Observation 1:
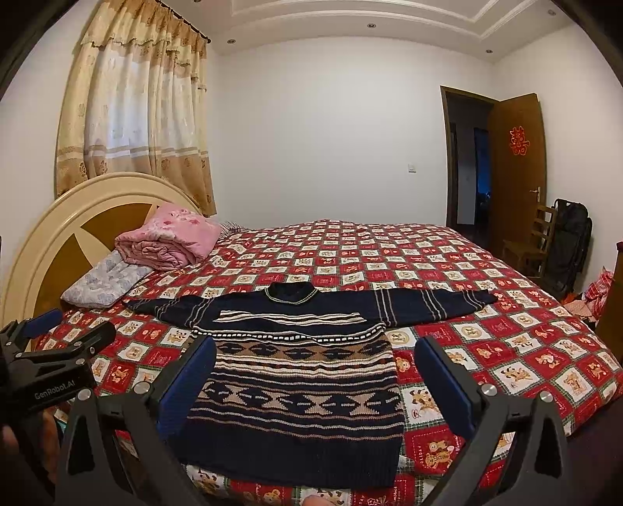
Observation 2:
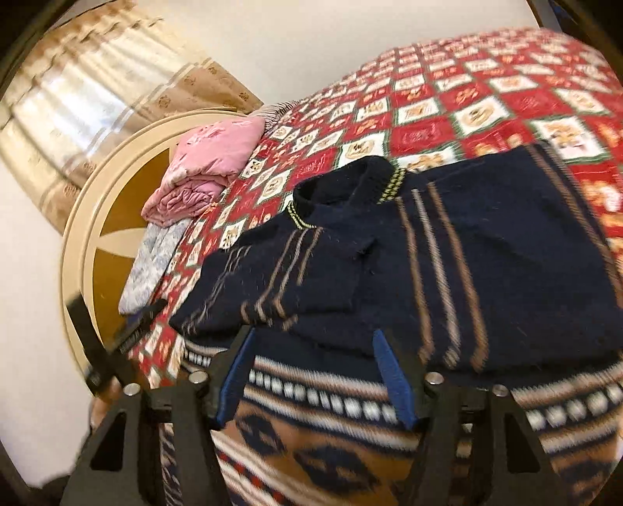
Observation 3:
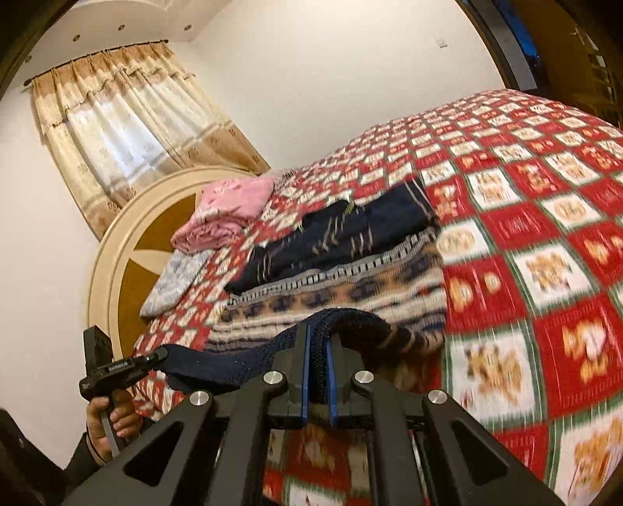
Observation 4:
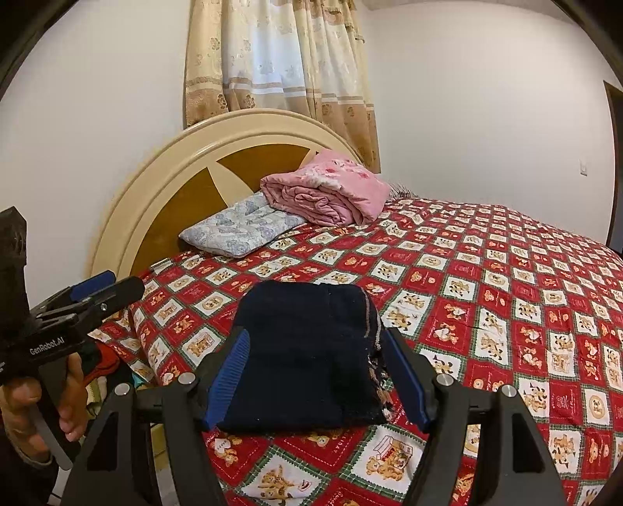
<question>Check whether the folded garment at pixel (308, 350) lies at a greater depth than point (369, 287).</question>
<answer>no</answer>
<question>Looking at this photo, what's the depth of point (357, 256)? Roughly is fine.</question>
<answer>approximately 2 ft</answer>
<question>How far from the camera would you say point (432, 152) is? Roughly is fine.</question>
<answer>approximately 5 ft</answer>
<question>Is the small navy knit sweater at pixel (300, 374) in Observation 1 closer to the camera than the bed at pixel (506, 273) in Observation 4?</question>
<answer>yes</answer>
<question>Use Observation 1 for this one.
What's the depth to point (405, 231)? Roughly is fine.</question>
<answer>approximately 5 ft</answer>
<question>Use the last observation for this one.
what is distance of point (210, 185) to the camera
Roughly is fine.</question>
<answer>approximately 3 ft</answer>
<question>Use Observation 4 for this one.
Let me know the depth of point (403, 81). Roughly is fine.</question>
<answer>approximately 5 ft</answer>
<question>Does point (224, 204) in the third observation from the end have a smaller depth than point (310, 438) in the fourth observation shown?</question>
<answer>no</answer>
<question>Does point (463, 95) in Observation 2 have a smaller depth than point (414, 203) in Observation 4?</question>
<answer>yes</answer>
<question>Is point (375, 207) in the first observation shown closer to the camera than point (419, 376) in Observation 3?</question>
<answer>no</answer>
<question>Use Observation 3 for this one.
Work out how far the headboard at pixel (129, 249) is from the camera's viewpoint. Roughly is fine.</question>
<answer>approximately 3 ft</answer>
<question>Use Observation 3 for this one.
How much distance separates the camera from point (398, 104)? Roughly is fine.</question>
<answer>approximately 5 ft</answer>
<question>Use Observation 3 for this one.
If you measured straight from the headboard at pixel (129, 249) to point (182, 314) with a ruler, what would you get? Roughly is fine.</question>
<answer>approximately 2 ft</answer>
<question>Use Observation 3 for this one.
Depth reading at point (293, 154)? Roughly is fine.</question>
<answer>approximately 7 ft</answer>
